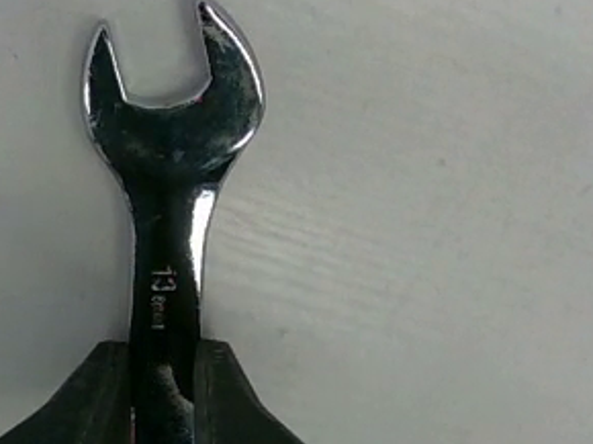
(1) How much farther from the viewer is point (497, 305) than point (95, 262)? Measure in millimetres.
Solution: About 28 mm.
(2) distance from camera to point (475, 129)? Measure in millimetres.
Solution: It's about 148 mm away.
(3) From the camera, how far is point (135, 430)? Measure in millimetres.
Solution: It's 144 mm away.
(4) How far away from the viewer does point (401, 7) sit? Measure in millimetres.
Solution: Depth: 135 mm.
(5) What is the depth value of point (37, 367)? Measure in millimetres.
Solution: It's 140 mm away.
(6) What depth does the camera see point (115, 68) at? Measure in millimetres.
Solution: Looks like 124 mm.
